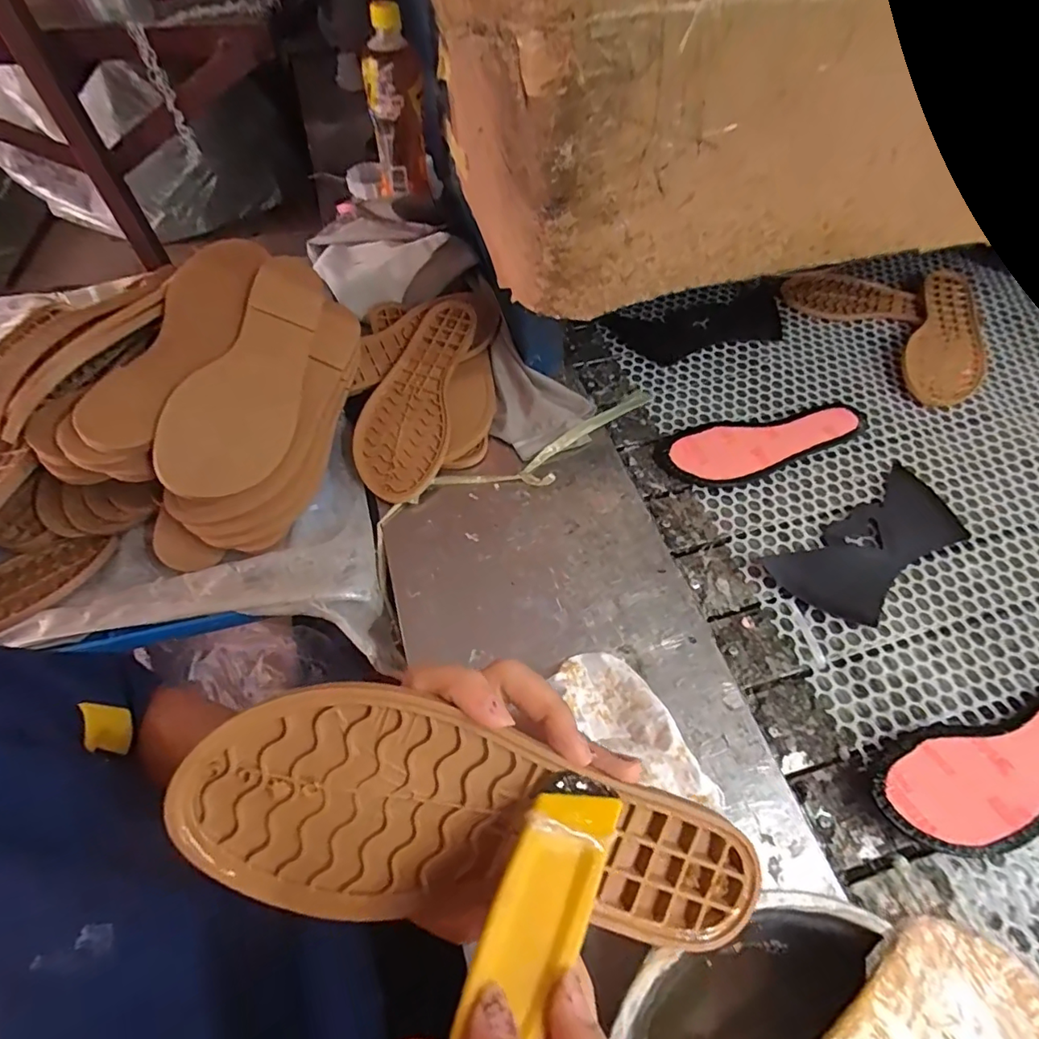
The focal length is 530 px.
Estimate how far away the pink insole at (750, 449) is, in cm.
55.9
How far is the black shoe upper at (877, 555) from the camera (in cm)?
49.7
